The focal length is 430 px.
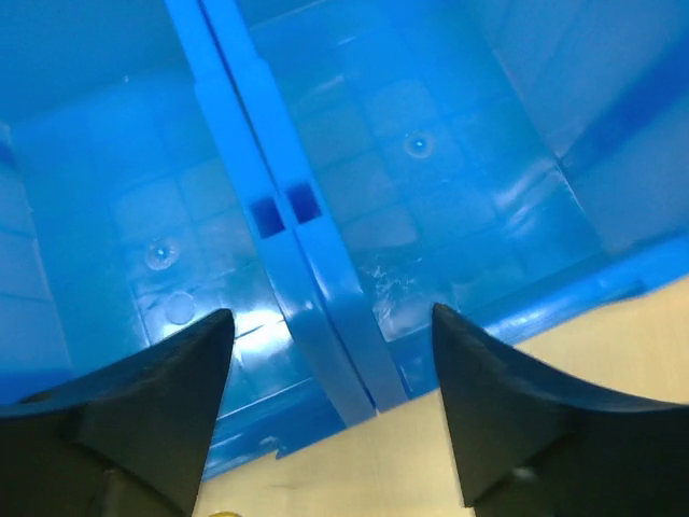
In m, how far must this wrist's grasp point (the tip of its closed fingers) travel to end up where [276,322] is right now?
0.08

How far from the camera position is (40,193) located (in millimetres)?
241

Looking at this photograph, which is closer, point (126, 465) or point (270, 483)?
point (126, 465)

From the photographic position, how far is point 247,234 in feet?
0.76

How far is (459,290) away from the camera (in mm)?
222

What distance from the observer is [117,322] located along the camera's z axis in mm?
225

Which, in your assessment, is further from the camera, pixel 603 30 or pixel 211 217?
pixel 211 217

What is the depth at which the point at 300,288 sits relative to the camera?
117 mm

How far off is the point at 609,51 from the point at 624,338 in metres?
0.14

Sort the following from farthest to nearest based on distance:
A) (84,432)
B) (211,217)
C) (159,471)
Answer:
(211,217)
(159,471)
(84,432)

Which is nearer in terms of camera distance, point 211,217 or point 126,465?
point 126,465

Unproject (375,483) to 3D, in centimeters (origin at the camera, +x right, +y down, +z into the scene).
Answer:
(1.4, 10.8, 20.5)

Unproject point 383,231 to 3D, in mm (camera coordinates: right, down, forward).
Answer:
(20, -16, 230)

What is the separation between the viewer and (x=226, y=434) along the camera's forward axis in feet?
0.59

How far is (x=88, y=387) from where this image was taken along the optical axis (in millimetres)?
80

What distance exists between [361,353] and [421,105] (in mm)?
169

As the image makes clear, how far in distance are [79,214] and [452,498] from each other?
248mm

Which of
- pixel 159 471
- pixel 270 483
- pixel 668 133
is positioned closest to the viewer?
pixel 159 471

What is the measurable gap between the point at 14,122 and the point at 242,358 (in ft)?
0.63

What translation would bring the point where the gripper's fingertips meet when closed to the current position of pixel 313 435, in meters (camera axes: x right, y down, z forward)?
(-0.008, 0.052, 0.023)

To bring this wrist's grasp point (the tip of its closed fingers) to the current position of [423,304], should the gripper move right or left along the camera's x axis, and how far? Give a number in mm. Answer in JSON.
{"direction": "right", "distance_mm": 45}

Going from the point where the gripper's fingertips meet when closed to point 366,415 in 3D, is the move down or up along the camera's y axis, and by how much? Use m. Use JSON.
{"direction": "down", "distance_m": 0.037}

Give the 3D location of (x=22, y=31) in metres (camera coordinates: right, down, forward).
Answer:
(-0.167, -0.118, 0.217)

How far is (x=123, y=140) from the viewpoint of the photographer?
246 mm

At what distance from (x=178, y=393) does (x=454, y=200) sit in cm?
17.7

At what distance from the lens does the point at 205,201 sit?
0.777 ft
